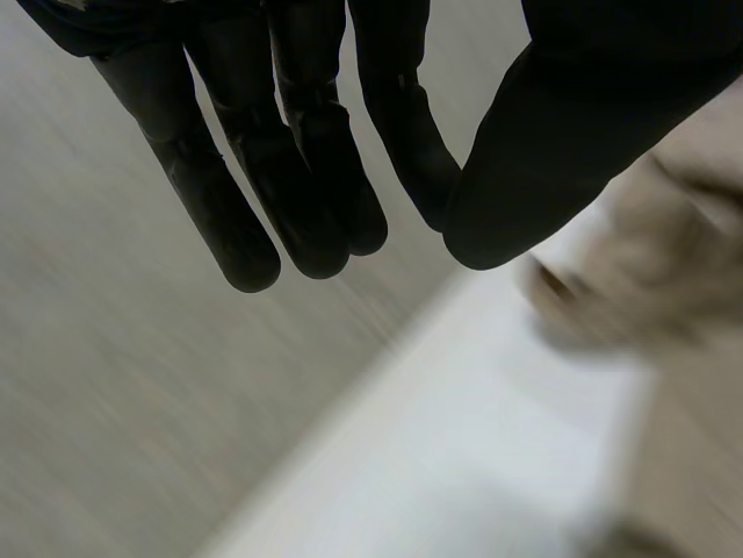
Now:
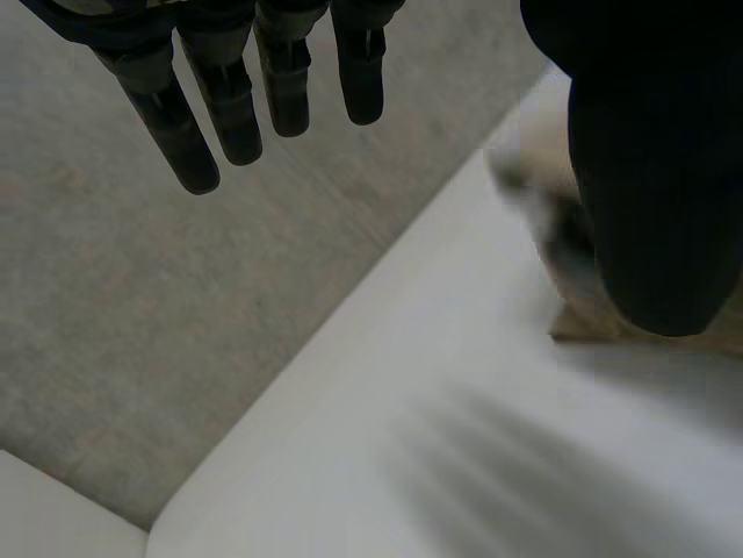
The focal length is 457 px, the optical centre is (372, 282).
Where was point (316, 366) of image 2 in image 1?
[312, 502]
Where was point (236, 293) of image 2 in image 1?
[224, 403]
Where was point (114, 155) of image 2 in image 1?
[103, 243]
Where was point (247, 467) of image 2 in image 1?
out of view
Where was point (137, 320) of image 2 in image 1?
[104, 433]
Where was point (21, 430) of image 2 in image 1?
out of view
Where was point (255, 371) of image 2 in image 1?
[240, 499]
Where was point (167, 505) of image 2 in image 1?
out of view
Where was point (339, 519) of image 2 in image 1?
out of view
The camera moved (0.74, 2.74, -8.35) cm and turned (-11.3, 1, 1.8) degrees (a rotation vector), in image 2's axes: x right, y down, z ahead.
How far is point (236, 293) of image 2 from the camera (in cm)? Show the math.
Same point in image 1: (224, 403)
Lens distortion: small
With the camera's turn undone = (224, 403) rotated by (11.3, -1, -1.8) degrees = (222, 315)
Shift in y = 315 - 293 = 22 px
Pixels from centre = 315 - 282 = 33 px
Depth = (focal length * move down - pixels from centre * move ahead) / shift = (457 * 2.74 - 33 * (-8.35)) / 22 = (1252.18 - (-275.55)) / 22 = 1527.73 / 22 = 69.4 cm
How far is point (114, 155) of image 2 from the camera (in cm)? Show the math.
Same point in image 1: (103, 243)
Lens distortion: small
With the camera's turn undone = (103, 243) rotated by (11.3, -1, -1.8) degrees = (80, 158)
Shift in x = 80 - 114 = -34 px
Pixels from centre = 80 - 372 = -292 px
Depth = (focal length * move right - pixels from centre * move ahead) / shift = (457 * 0.74 - (-292) * (-8.35)) / (-34) = (338.18 - 2438.2) / (-34) = -2100.02 / (-34) = 61.8 cm
